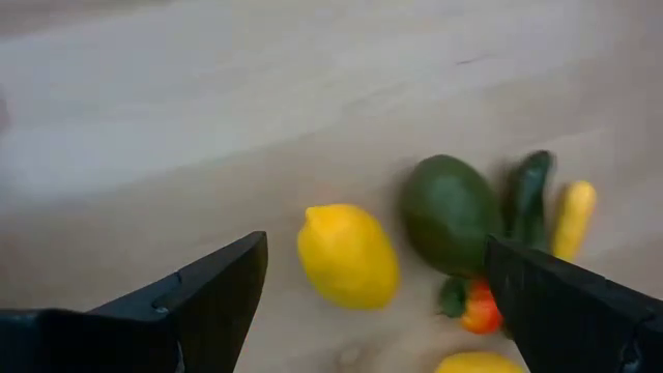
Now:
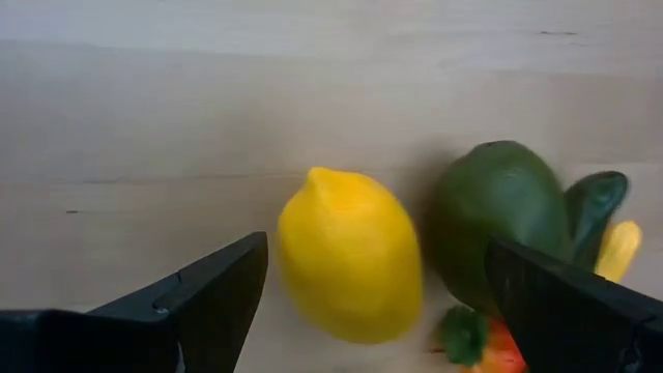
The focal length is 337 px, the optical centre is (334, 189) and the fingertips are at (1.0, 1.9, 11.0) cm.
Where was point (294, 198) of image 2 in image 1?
[301, 227]
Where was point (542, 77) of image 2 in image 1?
[469, 94]
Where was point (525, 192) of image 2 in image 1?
[451, 191]
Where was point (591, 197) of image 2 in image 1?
[527, 175]
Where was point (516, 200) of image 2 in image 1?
[447, 200]
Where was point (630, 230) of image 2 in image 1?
[583, 189]
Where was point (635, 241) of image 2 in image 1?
[589, 198]
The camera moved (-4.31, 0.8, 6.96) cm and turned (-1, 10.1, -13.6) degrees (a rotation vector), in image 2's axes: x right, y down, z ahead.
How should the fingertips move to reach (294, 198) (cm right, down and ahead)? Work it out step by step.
In image 1: (301, 227)
Lens distortion: small
Without the rotation = (301, 227) rotated by (1, -10.1, 13.6) degrees = (232, 206)
Shift in x = 232 − 294 = -62 px
Pixels from centre = 232 − 334 = -102 px
Depth = (focal length × move right − pixels from centre × move ahead) / shift = (337 × (-4.31) − (-102) × 6.96) / (-62) = (-1452.47 − (-709.92)) / (-62) = -742.55 / (-62) = 12.0 cm
Right of the camera = (x − centre x) × depth / focal length = (294 − 334) × 12.0 / 337 = -1.4 cm
Down from the camera = (y − centre y) × depth / focal length = (198 − 189) × 12.0 / 337 = 0.3 cm
From the fingertips = (right, down, depth) − fingertips = (-1.4, 0.3, 12.0) − (1.0, 1.9, 11.0) = (-2.4, -1.6, 1.0) cm
If I closed now, would that point be between the fingertips? maybe
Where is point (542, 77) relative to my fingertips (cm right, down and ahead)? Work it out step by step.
In image 1: (469, 94)
Lens distortion: small
Without the rotation = (469, 94) rotated by (1, -10.1, 13.6) degrees = (423, 119)
Shift in x = 423 − 542 = -119 px
Pixels from centre = 423 − 334 = 89 px
Depth = (focal length × move right − pixels from centre × move ahead) / shift = (337 × (-4.31) − 89 × 6.96) / (-119) = (-1452.47 − 619.44) / (-119) = -2071.91 / (-119) = 17.4 cm
Right of the camera ≈ 10.9 cm
Down from the camera ≈ -5.9 cm
From the fingertips = (right, down, depth) − fingertips = (10.9, -5.9, 17.4) − (1.0, 1.9, 11.0) = (9.9, -7.8, 6.4) cm
If I closed now, would that point be between the fingertips? no
